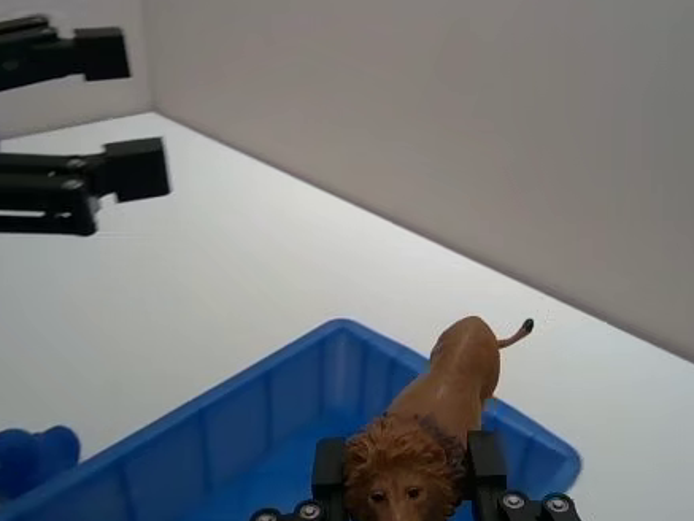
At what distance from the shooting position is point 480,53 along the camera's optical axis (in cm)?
55.9

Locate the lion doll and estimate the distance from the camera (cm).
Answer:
(432, 410), 16.8 cm

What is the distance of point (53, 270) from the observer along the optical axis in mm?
568

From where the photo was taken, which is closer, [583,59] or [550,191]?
[583,59]

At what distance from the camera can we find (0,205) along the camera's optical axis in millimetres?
198

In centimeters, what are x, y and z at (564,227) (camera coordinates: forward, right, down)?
(55.8, 19.8, -2.9)

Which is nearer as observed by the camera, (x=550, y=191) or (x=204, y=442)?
(x=204, y=442)

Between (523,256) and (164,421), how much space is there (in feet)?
1.289

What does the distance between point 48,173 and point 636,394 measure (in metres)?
0.436

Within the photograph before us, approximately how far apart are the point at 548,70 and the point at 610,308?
0.217m

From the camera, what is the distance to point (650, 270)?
0.516 meters

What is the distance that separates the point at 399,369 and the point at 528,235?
26.4 cm

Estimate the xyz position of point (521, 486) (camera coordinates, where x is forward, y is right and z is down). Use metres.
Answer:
(0.343, 0.099, 0.129)

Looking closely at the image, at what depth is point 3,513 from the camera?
0.886ft

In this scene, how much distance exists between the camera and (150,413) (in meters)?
0.429

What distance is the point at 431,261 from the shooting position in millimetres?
620

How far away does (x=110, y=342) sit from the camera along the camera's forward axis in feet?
1.608

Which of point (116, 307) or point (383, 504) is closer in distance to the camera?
point (383, 504)
